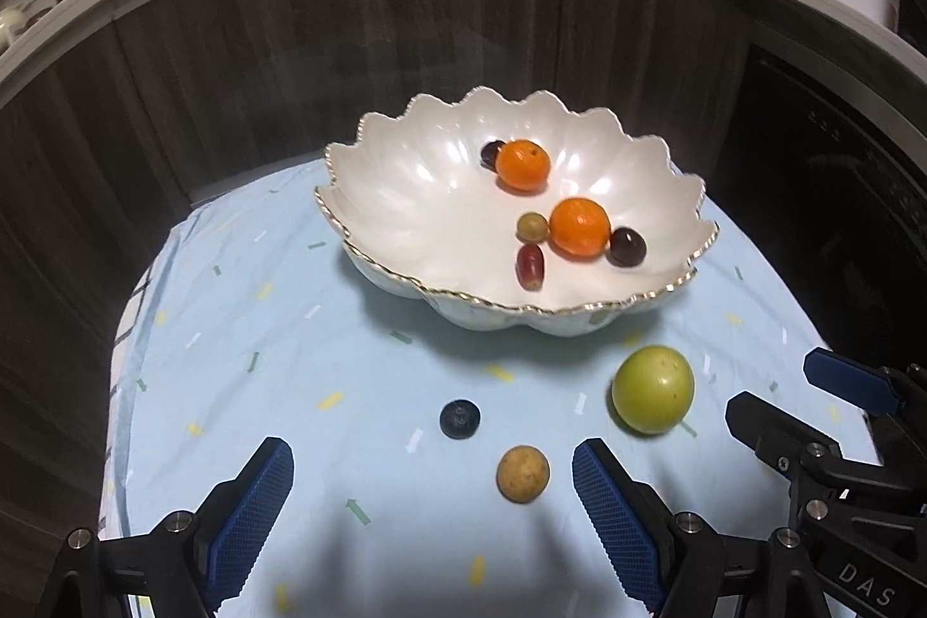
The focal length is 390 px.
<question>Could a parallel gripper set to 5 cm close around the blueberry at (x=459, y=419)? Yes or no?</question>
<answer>Yes.</answer>
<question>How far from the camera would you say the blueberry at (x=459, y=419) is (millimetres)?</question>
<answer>~202 mm.</answer>
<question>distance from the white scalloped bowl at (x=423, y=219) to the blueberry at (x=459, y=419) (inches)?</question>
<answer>~6.8 in.</answer>
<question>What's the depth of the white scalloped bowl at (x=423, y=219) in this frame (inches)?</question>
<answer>~12.0 in.</answer>
